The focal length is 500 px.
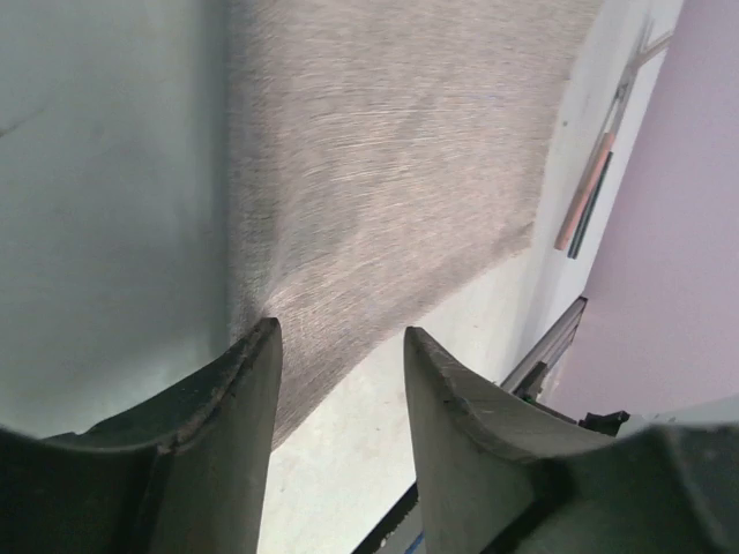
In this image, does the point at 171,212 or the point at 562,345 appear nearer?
the point at 171,212

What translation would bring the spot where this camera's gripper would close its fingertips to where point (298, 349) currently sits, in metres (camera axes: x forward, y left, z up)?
(0.030, 0.017, -0.008)

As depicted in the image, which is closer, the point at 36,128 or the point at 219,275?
the point at 36,128

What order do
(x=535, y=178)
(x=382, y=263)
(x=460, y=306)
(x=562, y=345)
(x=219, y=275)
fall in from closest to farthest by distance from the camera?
1. (x=219, y=275)
2. (x=382, y=263)
3. (x=460, y=306)
4. (x=535, y=178)
5. (x=562, y=345)

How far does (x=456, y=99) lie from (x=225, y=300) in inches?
5.25

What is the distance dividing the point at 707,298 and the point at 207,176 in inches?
30.30

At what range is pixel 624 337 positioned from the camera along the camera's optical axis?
779 mm

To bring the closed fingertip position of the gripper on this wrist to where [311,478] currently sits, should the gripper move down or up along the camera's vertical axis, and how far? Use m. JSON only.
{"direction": "down", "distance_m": 0.073}

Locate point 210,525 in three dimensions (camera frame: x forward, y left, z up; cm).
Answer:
(7.6, 2.5, -3.9)

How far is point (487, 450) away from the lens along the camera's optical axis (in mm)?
63

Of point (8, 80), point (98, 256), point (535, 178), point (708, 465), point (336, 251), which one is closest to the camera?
point (708, 465)

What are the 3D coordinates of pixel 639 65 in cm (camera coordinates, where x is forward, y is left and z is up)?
(49.6, -26.3, 20.7)

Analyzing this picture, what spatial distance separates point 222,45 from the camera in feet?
0.362

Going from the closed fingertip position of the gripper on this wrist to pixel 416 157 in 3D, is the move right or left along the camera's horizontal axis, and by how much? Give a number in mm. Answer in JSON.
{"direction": "right", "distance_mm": 28}

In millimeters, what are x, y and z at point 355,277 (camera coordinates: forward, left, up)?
(194, 6, 0)

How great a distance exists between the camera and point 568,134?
37.8 centimetres

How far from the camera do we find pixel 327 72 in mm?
140

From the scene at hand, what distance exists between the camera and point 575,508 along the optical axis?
48mm

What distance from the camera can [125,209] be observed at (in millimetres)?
104

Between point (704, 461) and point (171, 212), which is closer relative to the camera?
point (704, 461)

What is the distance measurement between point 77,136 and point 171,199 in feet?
0.083

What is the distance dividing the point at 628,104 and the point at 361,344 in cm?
47.0

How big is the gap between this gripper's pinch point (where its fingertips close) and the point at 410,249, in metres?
0.087

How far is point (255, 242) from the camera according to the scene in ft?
0.464

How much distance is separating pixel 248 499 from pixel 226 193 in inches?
2.89

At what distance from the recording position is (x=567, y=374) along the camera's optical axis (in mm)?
848

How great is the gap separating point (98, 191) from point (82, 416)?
0.177ft
